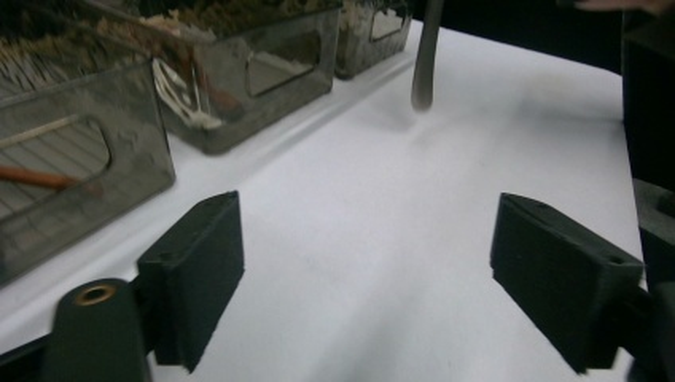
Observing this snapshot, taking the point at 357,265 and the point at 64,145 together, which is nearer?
the point at 357,265

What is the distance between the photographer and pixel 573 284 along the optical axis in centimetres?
6.5

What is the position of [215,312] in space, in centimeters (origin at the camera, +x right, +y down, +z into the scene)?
(-2.9, 2.9, 8.2)

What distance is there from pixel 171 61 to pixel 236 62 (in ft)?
0.123

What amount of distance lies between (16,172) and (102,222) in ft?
0.179

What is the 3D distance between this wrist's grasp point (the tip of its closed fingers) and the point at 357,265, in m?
0.077

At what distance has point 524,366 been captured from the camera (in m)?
0.153

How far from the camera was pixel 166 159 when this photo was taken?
19.8 cm

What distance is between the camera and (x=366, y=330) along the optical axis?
0.514 feet

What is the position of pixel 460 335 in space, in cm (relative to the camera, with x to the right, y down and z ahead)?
(5.8, 6.7, 16.1)

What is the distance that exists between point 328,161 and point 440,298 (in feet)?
0.396

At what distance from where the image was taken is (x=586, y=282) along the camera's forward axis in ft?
0.203

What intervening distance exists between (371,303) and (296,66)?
0.215m

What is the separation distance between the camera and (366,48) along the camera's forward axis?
358 mm

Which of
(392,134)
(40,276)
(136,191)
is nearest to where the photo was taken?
(40,276)

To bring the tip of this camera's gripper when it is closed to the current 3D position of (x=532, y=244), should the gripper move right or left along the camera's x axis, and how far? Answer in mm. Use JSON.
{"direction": "right", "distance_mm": 33}

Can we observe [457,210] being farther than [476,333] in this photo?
Yes

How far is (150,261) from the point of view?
0.064 meters

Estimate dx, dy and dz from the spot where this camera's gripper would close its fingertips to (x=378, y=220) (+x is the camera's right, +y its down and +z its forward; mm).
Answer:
(15, 10, 96)

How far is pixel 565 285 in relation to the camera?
66 millimetres

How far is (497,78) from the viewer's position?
409mm

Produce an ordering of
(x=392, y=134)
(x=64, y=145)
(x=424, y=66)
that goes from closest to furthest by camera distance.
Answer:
(x=64, y=145), (x=424, y=66), (x=392, y=134)

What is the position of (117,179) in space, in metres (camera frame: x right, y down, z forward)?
(-0.112, -0.006, 0.174)

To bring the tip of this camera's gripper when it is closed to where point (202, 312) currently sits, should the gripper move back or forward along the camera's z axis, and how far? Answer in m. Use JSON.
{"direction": "back", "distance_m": 0.039}

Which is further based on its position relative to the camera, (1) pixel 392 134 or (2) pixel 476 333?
(1) pixel 392 134

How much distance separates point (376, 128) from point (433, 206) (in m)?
0.096

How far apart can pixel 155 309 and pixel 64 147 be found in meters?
0.214
